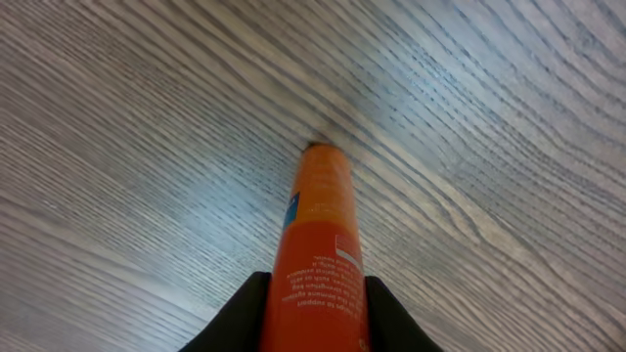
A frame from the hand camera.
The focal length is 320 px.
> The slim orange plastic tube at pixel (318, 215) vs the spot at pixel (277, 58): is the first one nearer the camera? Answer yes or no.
yes
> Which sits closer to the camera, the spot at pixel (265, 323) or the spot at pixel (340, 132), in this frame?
the spot at pixel (265, 323)
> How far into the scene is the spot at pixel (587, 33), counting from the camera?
13.7 cm
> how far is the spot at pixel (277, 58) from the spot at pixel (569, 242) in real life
18.9 cm
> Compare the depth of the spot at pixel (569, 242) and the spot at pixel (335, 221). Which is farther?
the spot at pixel (569, 242)
